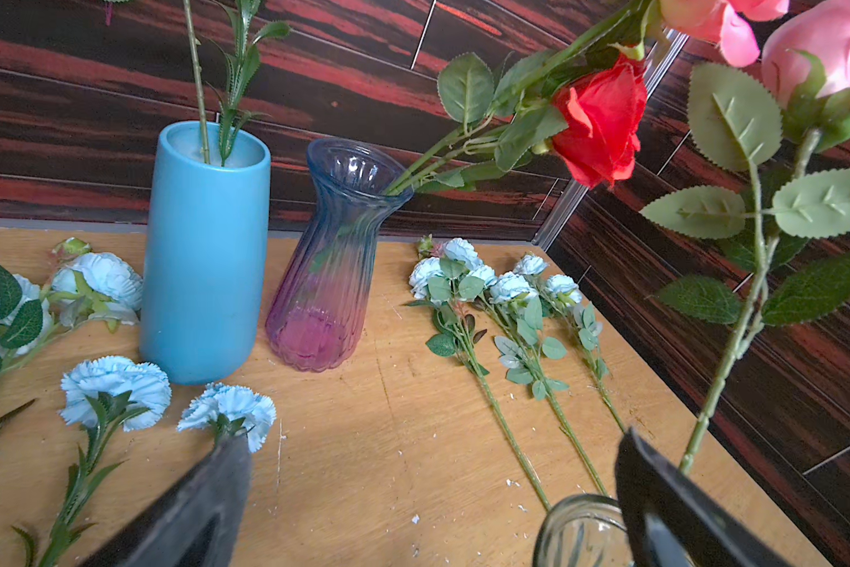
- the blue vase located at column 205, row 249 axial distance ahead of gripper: 18.1 cm.
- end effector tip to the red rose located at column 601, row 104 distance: 18.4 cm.
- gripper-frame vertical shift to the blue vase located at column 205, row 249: Down 4.2 cm.
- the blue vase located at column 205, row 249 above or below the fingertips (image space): Above.
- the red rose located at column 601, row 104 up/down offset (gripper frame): Up 5.9 cm.
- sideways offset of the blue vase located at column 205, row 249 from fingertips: Left 16.1 cm.
